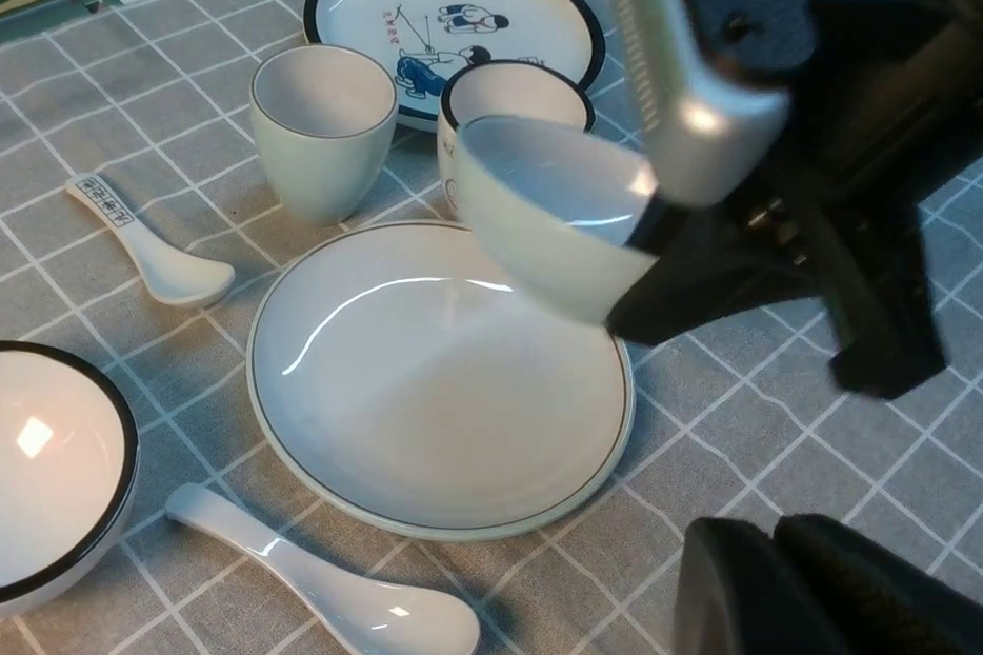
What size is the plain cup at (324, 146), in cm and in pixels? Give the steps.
Real size ~ 9.2 cm
Endpoints: (324, 44), (324, 224)
Size in the image = 224 - 44 = 180 px
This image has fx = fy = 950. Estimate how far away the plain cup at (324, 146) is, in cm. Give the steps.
Depth = focal length * real size / size in the image = 950 * 9.2 / 180 = 48.6 cm
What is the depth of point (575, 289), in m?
0.321
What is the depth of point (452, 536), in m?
0.395
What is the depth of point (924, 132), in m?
0.229
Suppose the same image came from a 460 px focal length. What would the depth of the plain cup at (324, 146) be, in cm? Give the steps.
Depth = focal length * real size / size in the image = 460 * 9.2 / 180 = 23.5 cm
